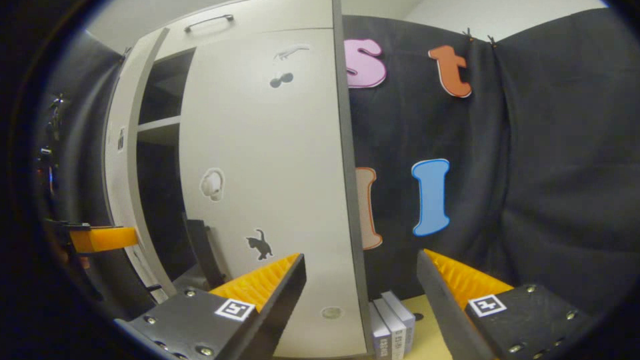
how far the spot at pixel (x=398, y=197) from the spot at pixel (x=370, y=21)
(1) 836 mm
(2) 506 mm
1
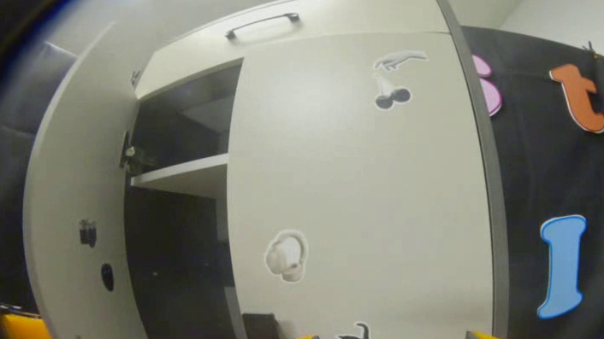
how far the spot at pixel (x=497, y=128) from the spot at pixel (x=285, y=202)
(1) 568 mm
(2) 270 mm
1
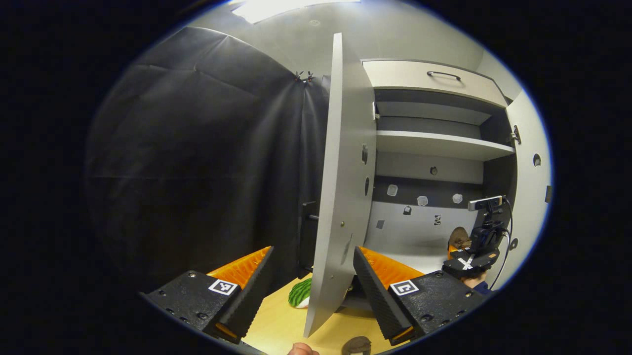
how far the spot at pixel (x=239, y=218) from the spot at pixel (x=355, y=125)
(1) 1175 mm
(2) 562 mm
2
